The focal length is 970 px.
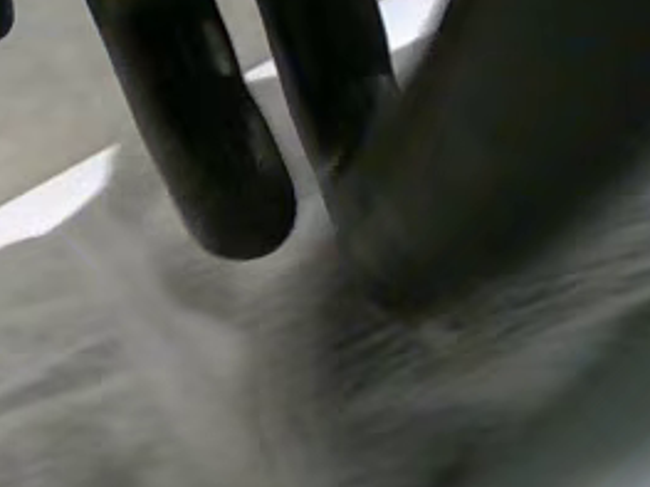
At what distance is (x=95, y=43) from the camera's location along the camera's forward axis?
0.653 m

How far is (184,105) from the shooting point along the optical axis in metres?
0.133

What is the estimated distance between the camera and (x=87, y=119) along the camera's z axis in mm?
657

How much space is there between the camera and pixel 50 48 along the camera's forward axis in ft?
2.097

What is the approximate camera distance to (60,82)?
0.645m
